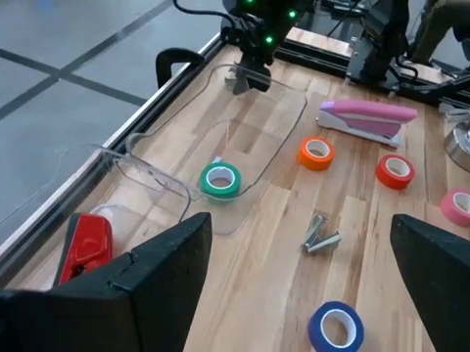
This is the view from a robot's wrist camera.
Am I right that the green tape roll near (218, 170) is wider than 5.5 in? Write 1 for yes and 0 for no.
0

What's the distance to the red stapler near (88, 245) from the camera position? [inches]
14.2 in.

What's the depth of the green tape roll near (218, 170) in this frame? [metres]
0.489 m.

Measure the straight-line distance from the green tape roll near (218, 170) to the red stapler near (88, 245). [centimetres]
20.2 cm.

